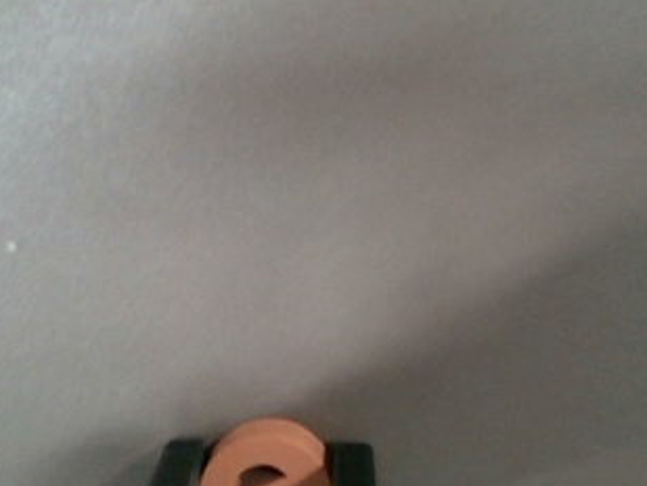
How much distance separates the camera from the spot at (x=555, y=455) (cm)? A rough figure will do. ~16 centimeters
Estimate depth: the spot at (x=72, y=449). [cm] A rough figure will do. ~16 centimeters
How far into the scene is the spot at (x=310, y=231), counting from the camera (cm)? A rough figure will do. ~15 centimeters
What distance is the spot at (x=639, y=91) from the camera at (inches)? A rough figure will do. ~6 inches
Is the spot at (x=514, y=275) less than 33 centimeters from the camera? Yes
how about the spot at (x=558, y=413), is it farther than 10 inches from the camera No
